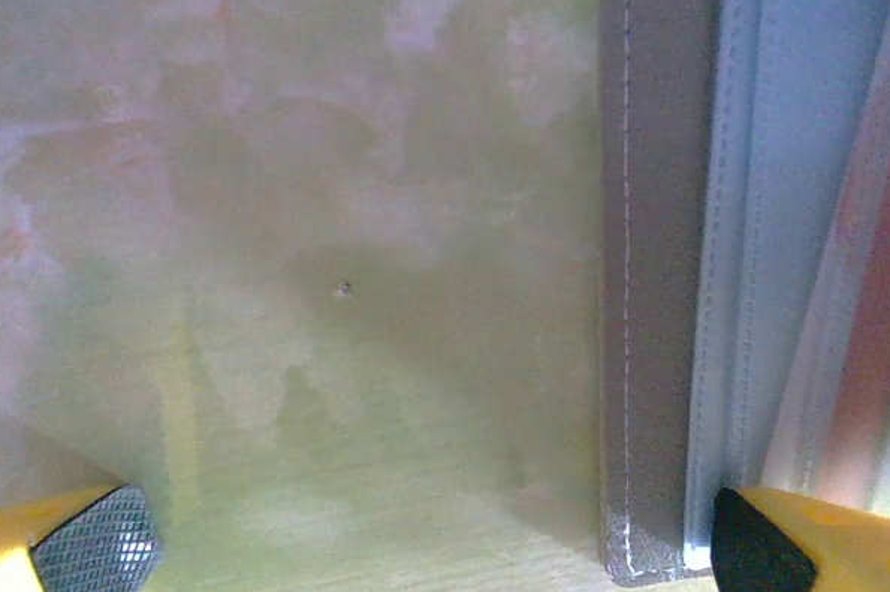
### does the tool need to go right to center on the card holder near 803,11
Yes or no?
Yes.

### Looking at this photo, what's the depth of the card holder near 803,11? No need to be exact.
0.07 metres.

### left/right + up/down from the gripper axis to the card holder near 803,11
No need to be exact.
Right: 0.05 metres, up: 0.07 metres.

